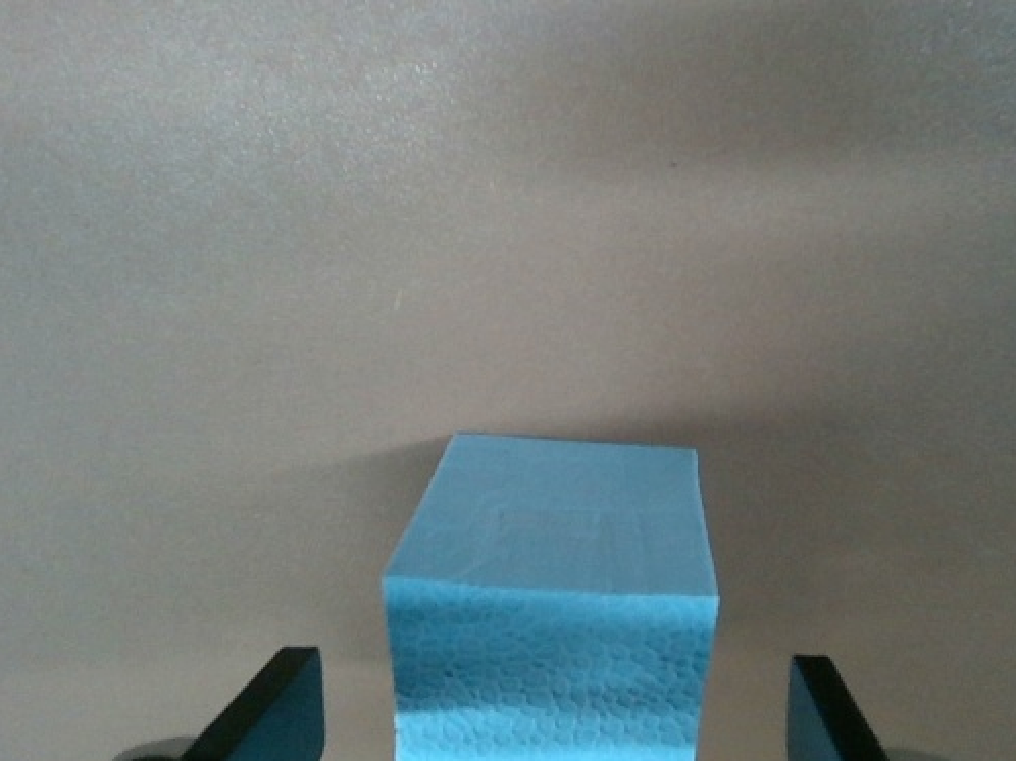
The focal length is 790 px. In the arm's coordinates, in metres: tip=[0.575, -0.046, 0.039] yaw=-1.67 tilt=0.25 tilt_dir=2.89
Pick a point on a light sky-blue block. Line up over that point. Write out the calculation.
Light sky-blue block: pixel (549, 655)
Going straight down, the gripper lands at: (556, 699)
Error right in the image ≈ 0.002 m
Error up in the image ≈ 0.025 m
Image right, in the arm's axes = (cos(yaw), sin(yaw)) = (cos(-1.67), sin(-1.67)) = (-0.099, -0.995)
Image up, in the arm's axes = (-sin(yaw), cos(yaw)) = (0.995, -0.099)
Move = error right × image right + error up × image up = 0.002 × (-0.099, -0.995) + 0.025 × (0.995, -0.099) = (0.025, -0.004) m
Target = tip + move = (0.575, -0.046) + (0.025, -0.004) = (0.600, -0.050) m
Distance to move = √(0.025² + (-0.004)²) = 0.025 m
Lined up before moving (within 0.02 m)? 0.025 ≥ 0.02, so no
